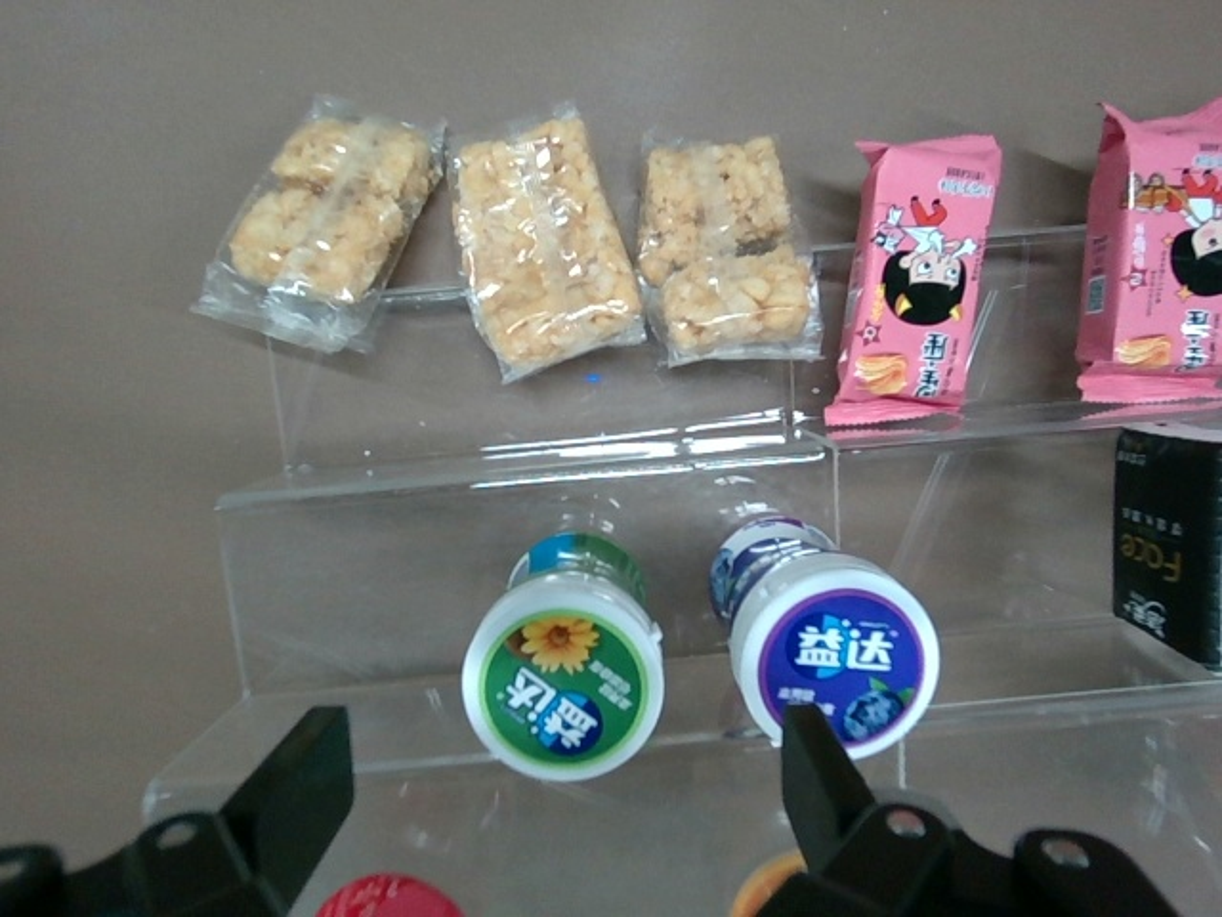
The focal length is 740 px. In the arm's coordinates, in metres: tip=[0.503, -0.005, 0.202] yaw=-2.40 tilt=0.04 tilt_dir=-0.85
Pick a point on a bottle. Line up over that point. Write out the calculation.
Bottle: at (568, 673)
Going straight down, the gripper lands at: (583, 646)
Gap right in the picture ~ -0.005 m
Gap up in the picture ~ -0.008 m
Picture right, in the arm's axes = (cos(yaw), sin(yaw)) = (cos(-2.40), sin(-2.40)) = (-0.737, -0.675)
Picture up, in the arm's axes = (-sin(yaw), cos(yaw)) = (0.675, -0.737)
Move = gap right * picture right + gap up * picture up = -0.005 * (-0.737, -0.675) + (-0.008) * (0.675, -0.737) = (-0.002, 0.009) m
New position = tip + move = (0.503, -0.005) + (-0.002, 0.009) = (0.501, 0.004) m
Distance to move = sqrt((-0.002)**2 + 0.009**2) = 0.009 m
Already lined up (within 0.02 m)? 0.009 < 0.02, so yes
